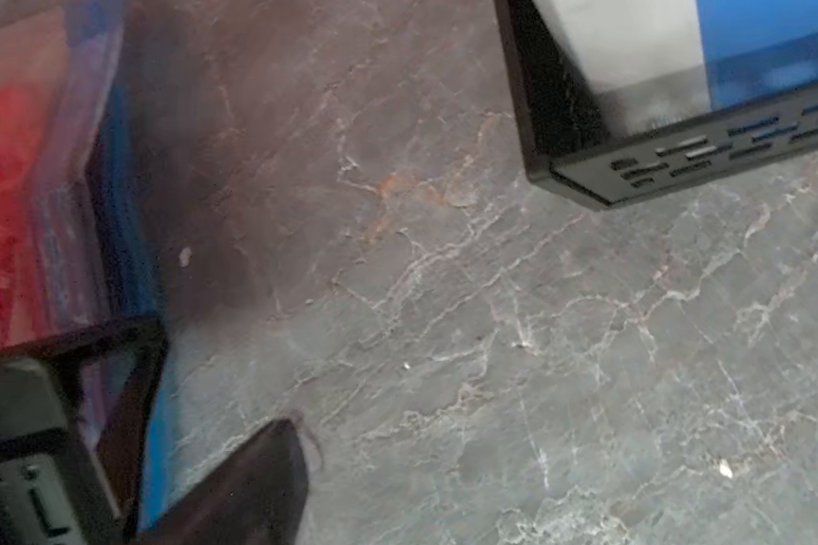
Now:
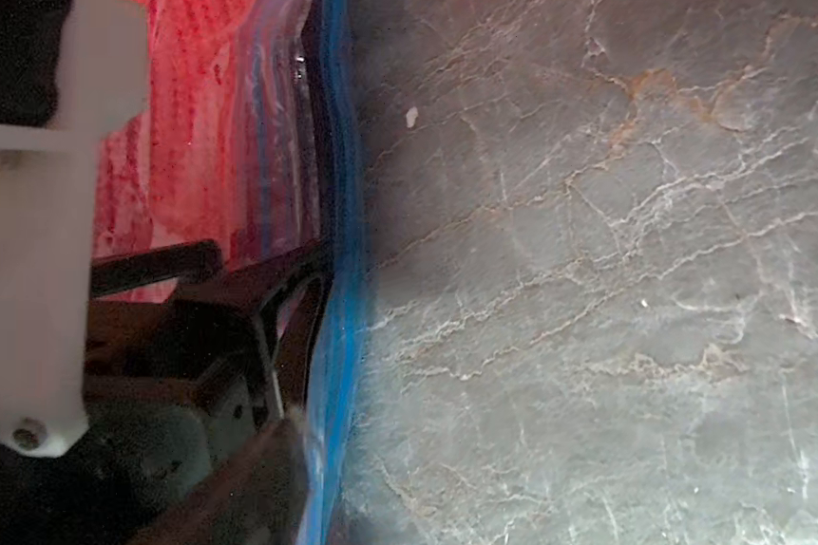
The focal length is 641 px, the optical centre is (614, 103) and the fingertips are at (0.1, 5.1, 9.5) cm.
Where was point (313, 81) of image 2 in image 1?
[101, 215]
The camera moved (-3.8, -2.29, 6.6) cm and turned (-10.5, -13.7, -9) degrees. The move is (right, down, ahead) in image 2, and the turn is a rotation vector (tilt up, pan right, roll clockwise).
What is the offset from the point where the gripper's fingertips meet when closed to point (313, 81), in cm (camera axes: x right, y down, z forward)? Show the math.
In image 1: (101, 215)
Lens distortion: small, but non-square pixels can throw off triangulation
Depth ≈ 25.9 cm
Right of the camera = (x − centre x) × depth ÷ focal length = (313 − 614) × 25.9 ÷ 641 = -12.2 cm
Down from the camera = (y − centre y) × depth ÷ focal length = (81 − 103) × 25.9 ÷ 641 = -0.9 cm
From the fingertips = (right, down, depth) − fingertips = (-12.2, -0.9, 25.9) − (0.1, 5.1, 9.5) = (-12.3, -6.0, 16.4) cm
Is that point where the fingertips would close? no
